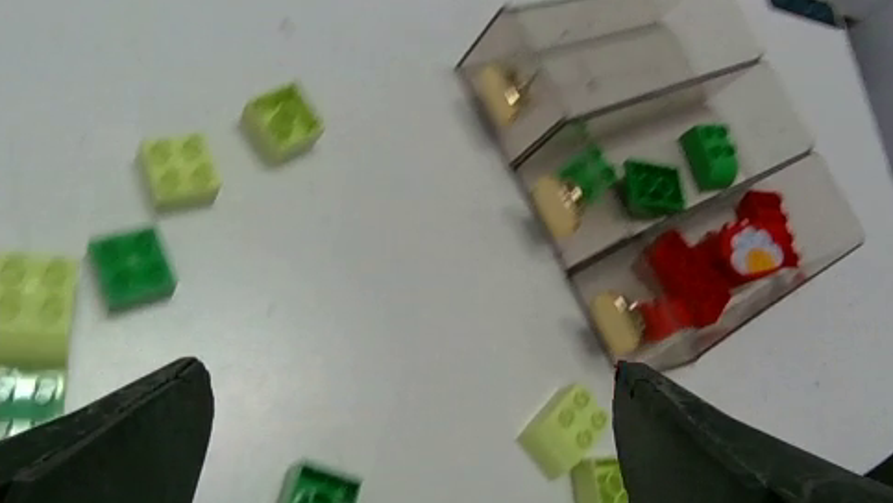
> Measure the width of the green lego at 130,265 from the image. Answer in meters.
0.031
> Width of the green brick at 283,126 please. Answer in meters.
0.038
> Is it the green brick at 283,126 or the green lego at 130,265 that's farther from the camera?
green brick
